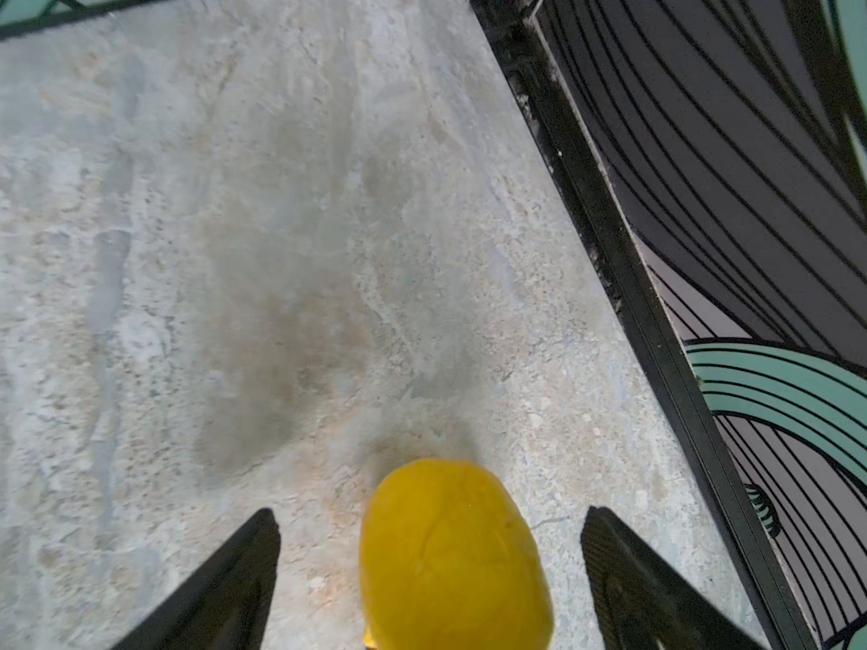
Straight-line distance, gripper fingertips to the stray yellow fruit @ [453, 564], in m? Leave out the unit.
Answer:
0.013
